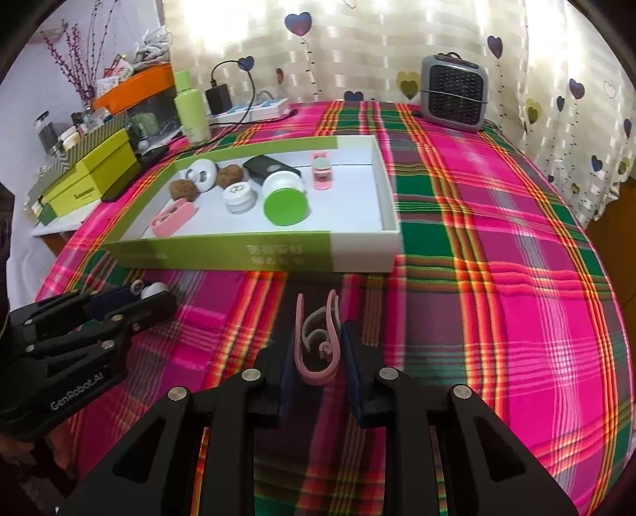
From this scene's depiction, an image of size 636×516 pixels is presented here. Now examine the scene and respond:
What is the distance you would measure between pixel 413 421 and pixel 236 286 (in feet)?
0.445

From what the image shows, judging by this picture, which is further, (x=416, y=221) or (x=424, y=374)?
(x=416, y=221)

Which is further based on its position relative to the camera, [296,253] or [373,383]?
[296,253]

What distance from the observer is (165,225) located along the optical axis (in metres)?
0.192

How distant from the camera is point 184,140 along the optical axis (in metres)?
0.437

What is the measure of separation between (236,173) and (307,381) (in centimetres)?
20.3

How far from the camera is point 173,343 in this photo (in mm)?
135

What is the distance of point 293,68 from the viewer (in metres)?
0.433

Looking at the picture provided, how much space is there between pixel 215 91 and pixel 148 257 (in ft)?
1.432

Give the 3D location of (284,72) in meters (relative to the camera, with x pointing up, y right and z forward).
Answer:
(0.460, -0.075, 0.443)

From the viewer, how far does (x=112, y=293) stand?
0.419 feet

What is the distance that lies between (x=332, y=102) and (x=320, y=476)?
1.951 ft

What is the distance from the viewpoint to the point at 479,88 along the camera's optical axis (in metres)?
0.245

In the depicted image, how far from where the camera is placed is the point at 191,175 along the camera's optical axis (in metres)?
0.231

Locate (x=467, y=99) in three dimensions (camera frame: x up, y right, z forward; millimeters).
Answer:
(271, 245, 269)

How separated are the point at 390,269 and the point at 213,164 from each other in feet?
0.723

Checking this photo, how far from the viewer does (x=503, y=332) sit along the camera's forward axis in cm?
11.2

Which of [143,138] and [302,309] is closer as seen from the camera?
[302,309]

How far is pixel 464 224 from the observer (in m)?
0.173

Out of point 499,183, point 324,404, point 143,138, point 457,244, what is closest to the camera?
point 324,404

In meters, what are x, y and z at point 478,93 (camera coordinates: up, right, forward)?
(0.278, 0.262, 0.252)

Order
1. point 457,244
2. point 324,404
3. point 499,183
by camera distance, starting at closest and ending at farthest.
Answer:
point 324,404, point 457,244, point 499,183

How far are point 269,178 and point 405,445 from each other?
186 millimetres
